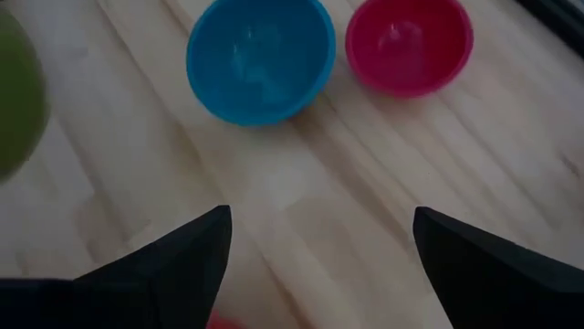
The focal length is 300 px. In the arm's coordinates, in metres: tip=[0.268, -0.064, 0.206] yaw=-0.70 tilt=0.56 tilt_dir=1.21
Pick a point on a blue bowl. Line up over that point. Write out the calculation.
Blue bowl: pixel (260, 50)
Spot straight below the gripper: (346, 217)
Error right in the image ~ -0.095 m
Error up in the image ~ 0.192 m
Image right, in the arm's axes = (cos(yaw), sin(yaw)) = (cos(-0.70), sin(-0.70)) = (0.765, -0.644)
Image up, in the arm's axes = (-sin(yaw), cos(yaw)) = (0.644, 0.765)
Move = error right * image right + error up * image up = -0.095 * (0.765, -0.644) + 0.192 * (0.644, 0.765) = (0.051, 0.208) m
Goal = tip + move = (0.268, -0.064) + (0.051, 0.208) = (0.319, 0.144) m
Distance to move = sqrt(0.051**2 + 0.208**2) = 0.214 m
Already lined up (within 0.02 m)? 0.214 >= 0.02, so no
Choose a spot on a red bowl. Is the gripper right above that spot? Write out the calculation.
Red bowl: pixel (408, 42)
Spot straight below the gripper: (346, 217)
Error right in the image ~ 0.069 m
Error up in the image ~ 0.182 m
Image right, in the arm's axes = (cos(yaw), sin(yaw)) = (cos(-0.70), sin(-0.70)) = (0.765, -0.644)
Image up, in the arm's axes = (-sin(yaw), cos(yaw)) = (0.644, 0.765)
Move = error right * image right + error up * image up = 0.069 * (0.765, -0.644) + 0.182 * (0.644, 0.765) = (0.170, 0.095) m
Goal = tip + move = (0.268, -0.064) + (0.170, 0.095) = (0.438, 0.031) m
Distance to move = sqrt(0.170**2 + 0.095**2) = 0.195 m
Lined up (within 0.02 m)? 0.195 >= 0.02, so no
